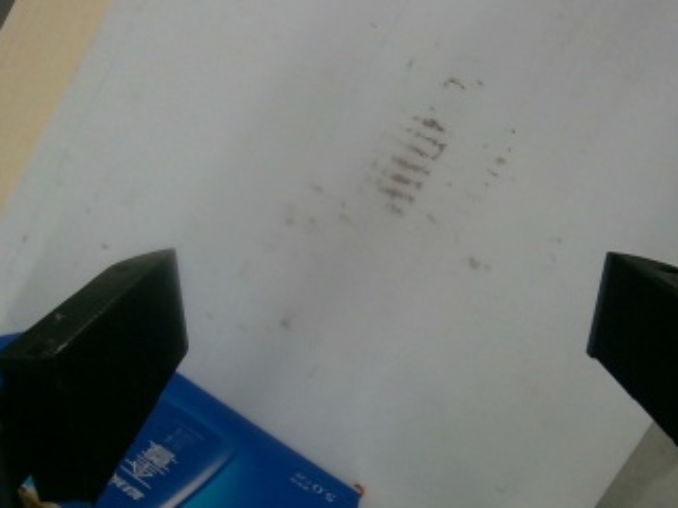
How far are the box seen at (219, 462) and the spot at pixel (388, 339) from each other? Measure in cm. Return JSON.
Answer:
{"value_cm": 14}
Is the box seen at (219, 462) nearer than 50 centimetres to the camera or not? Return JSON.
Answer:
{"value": true}
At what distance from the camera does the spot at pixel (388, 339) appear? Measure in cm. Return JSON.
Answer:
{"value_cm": 33}
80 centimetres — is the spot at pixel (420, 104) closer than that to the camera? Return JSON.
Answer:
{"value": true}
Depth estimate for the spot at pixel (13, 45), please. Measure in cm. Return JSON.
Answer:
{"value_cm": 39}
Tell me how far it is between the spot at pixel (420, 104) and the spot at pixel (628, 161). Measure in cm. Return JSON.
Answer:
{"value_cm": 15}
